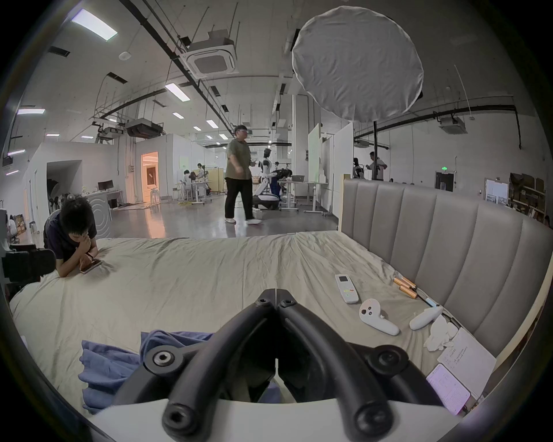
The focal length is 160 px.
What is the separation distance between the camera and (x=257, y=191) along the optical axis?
399.4 cm

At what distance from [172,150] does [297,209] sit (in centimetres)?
576.2

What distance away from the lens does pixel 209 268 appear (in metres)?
0.609

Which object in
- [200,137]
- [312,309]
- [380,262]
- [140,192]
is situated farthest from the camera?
[200,137]

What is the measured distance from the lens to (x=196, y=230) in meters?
2.712

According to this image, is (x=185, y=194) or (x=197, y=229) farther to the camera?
(x=185, y=194)

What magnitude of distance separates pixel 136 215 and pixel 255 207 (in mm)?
3804

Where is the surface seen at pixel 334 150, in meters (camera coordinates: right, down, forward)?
(1.188, -1.470, 3.036)

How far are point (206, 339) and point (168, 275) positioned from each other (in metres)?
0.356

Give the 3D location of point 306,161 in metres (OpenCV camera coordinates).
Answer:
(1.049, -2.152, 5.517)

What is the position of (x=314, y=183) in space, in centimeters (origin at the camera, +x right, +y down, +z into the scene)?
(85.1, -86.8, 358.7)

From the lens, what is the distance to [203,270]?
0.596 metres

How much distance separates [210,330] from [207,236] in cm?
227.1

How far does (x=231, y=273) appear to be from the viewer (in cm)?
58.4

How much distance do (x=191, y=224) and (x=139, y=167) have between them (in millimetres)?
5517

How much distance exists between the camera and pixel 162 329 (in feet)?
0.961

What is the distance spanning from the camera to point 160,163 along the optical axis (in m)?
5.589

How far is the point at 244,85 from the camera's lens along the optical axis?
15.902ft

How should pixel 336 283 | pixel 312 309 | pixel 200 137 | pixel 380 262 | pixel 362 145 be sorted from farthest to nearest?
pixel 362 145
pixel 200 137
pixel 380 262
pixel 336 283
pixel 312 309

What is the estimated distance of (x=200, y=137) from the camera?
259.01 inches

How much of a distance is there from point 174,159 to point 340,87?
707.3 centimetres

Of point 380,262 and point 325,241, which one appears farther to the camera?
point 325,241

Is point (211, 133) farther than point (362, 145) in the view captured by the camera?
No
